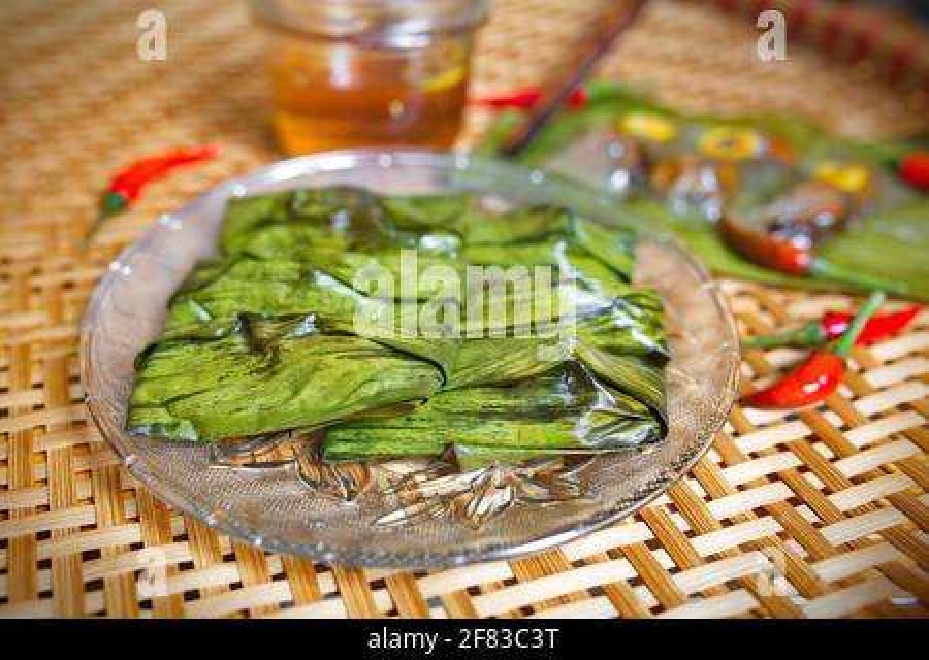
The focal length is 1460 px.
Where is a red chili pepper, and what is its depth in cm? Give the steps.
Pixel: (795, 258)
Edge pixels: (717, 227), (905, 293)
Size in pixels = √((905 - 717)² + (293 - 227)²) = 199 px
Real size ≈ 6.3 cm
Distance = focal length × real size / size in pixels = 1460 × 6.3 / 199 = 46.2 cm
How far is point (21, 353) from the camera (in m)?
0.416
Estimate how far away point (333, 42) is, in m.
0.473
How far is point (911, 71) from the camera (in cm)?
58.3
